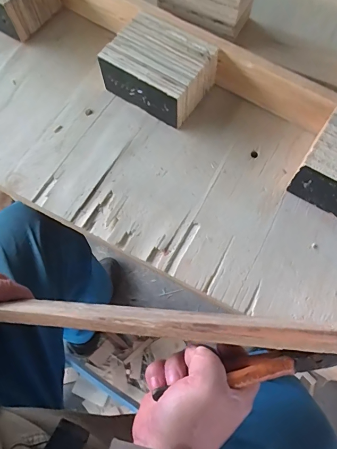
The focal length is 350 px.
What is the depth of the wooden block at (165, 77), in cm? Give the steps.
Endpoints: (107, 43), (203, 97)
Actual size: about 14.4 cm
Apparent size = sqrt((203 - 107)^2 + (97 - 43)^2) = 110 px
Depth = focal length * actual size / apparent size = 350 * 14.4 / 110 = 45.8 cm
